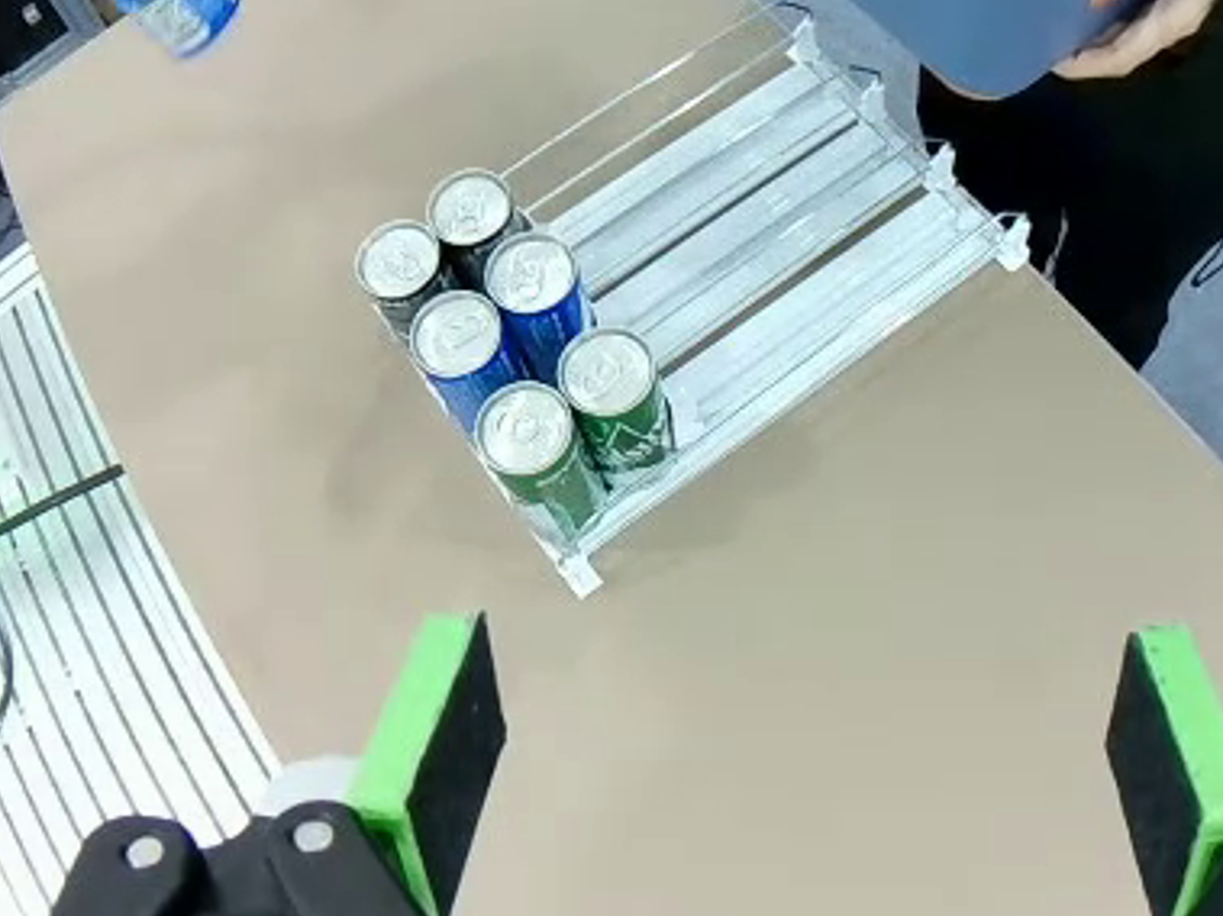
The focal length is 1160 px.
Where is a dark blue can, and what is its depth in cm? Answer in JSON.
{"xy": [534, 272], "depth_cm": 63.3}
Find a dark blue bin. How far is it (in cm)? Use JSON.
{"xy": [992, 4], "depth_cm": 50.8}
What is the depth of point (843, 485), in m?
0.725
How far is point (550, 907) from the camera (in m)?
0.612
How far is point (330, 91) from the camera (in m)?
0.867
